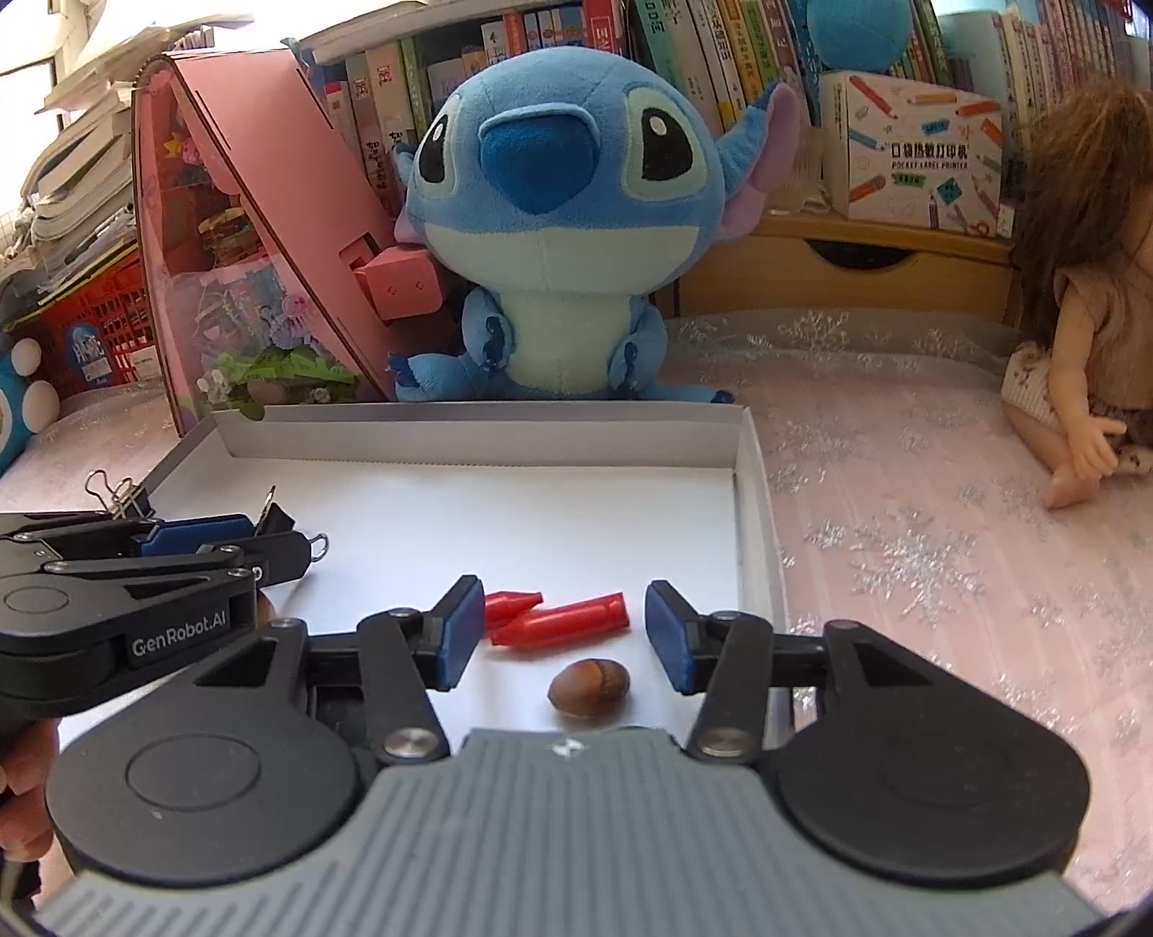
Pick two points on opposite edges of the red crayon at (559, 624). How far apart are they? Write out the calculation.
Physical span ~ 4.6 cm
Edges: (490, 638), (626, 611)
Apparent span = sqrt((626 - 490)**2 + (638 - 611)**2) = 139 px
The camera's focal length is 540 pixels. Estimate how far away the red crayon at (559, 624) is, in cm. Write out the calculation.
Depth = focal length * physical span / apparent span = 540 * 4.6 / 139 = 17.9 cm
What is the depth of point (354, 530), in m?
0.226
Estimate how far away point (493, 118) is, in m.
0.177
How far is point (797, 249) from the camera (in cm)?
28.3
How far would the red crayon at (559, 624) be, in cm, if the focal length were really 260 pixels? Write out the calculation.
Depth = focal length * physical span / apparent span = 260 * 4.6 / 139 = 8.6 cm
